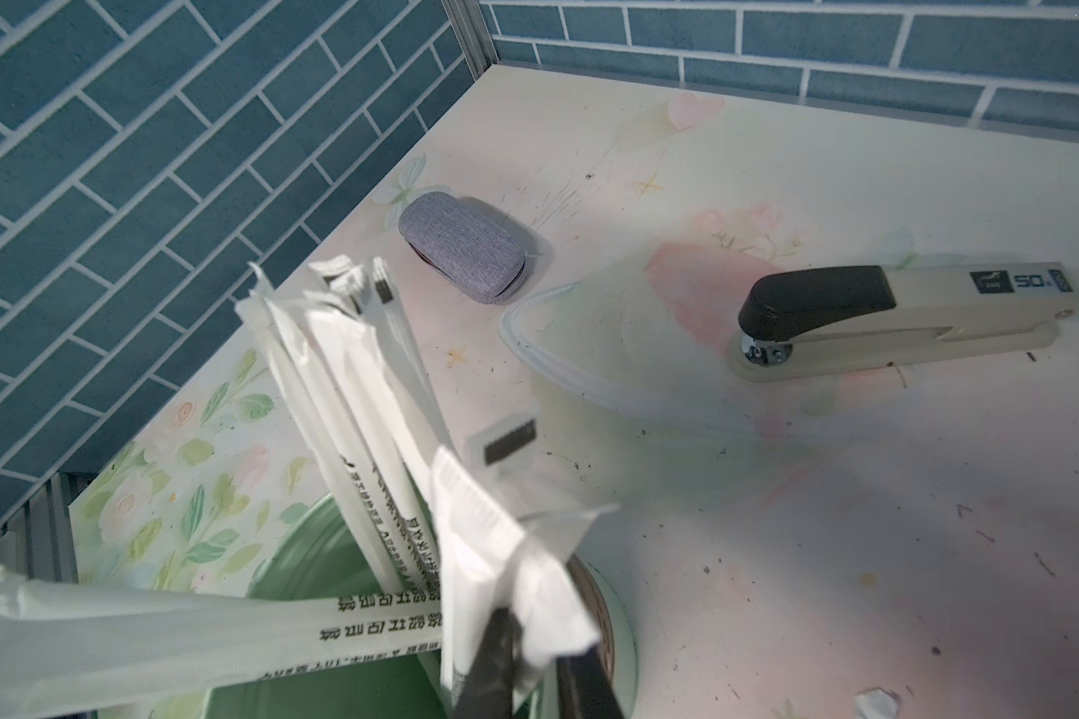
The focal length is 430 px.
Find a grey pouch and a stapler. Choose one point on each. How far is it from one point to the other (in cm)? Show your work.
Grey pouch: at (464, 245), depth ≈ 37.5 cm
Stapler: at (832, 320), depth ≈ 22.4 cm
Offset across the image ≈ 22.5 cm
Depth offset = 37.5 − 22.4 = 15.1 cm
Total distance = √(offset across the image² + depth offset²) = √(22.5² + 15.1²) = 27.1 cm
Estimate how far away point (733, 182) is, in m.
0.351
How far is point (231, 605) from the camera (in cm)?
12.7
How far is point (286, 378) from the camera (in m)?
0.110
